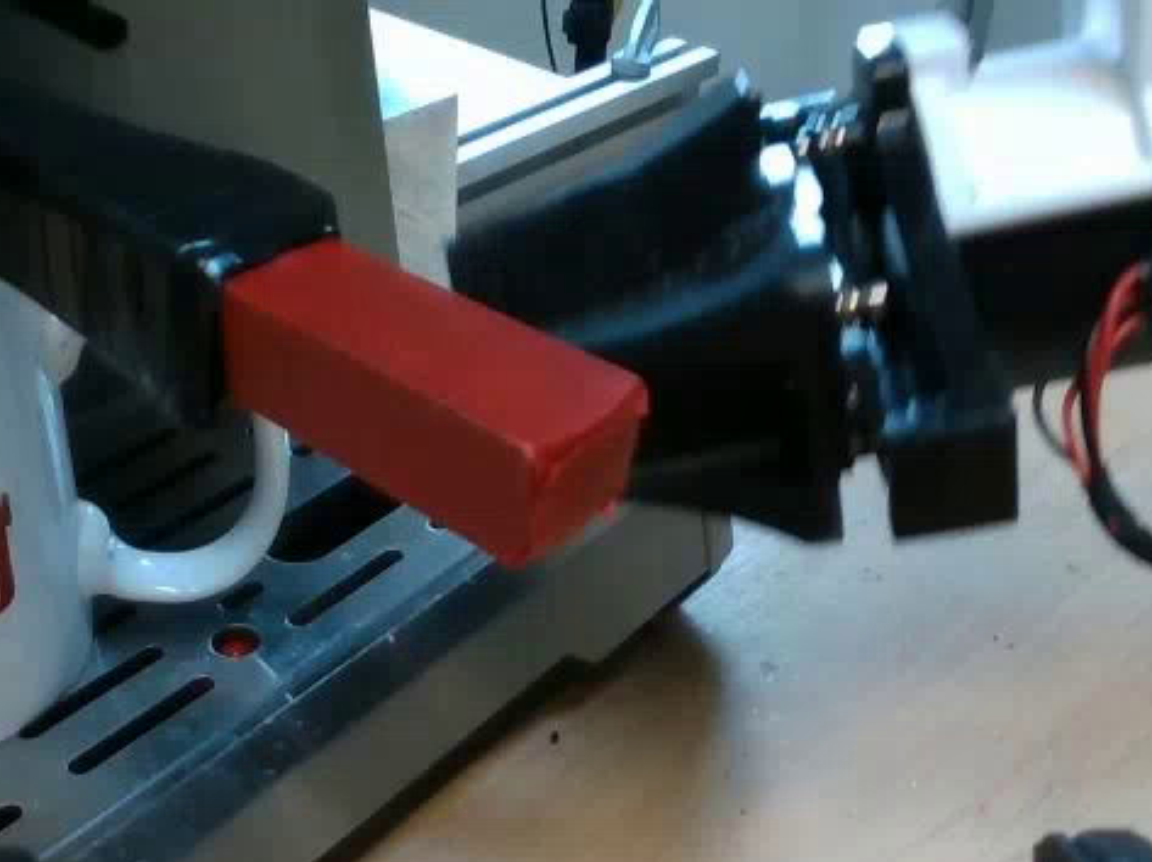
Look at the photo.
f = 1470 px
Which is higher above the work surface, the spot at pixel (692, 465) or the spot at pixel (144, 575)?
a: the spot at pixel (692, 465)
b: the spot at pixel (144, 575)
a
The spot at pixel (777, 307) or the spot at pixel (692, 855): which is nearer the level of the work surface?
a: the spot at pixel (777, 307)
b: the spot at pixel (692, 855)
b
